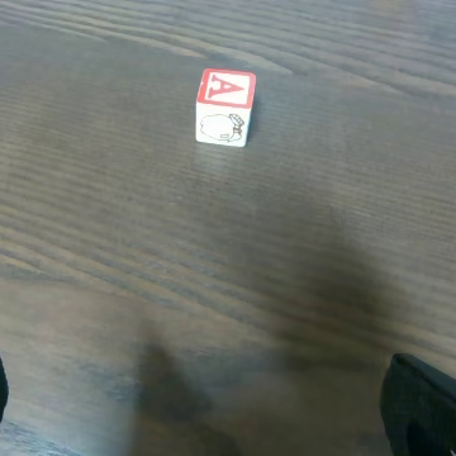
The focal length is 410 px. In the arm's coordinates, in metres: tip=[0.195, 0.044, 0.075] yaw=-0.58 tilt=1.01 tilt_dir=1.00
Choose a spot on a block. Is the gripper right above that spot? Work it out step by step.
Block: at (226, 99)
Where the gripper would land: (189, 421)
Error right in the image ≈ 0.019 m
Error up in the image ≈ 0.157 m
Image right, in the arm's axes = (cos(yaw), sin(yaw)) = (cos(-0.58), sin(-0.58)) = (0.836, -0.548)
Image up, in the arm's axes = (-sin(yaw), cos(yaw)) = (0.548, 0.836)
Move = error right * image right + error up * image up = 0.019 * (0.836, -0.548) + 0.157 * (0.548, 0.836) = (0.102, 0.121) m
Goal = tip + move = (0.195, 0.044) + (0.102, 0.121) = (0.297, 0.165) m
Length of the move = sqrt(0.102^2 + 0.121^2) = 0.158 m
Lined up (within 0.02 m)? 0.158 >= 0.02, so no
